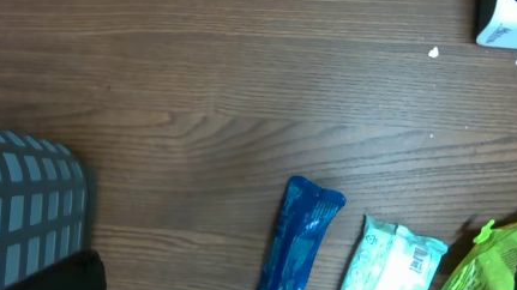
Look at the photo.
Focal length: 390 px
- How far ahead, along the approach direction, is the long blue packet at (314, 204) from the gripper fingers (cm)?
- Approx. 23.9 cm.
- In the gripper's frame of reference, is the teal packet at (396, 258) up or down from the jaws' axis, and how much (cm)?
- 19.8 cm down.
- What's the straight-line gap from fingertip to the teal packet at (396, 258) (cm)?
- Approx. 30.4 cm.
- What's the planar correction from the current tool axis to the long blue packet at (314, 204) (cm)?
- 1.0 cm right, then 15.4 cm down.
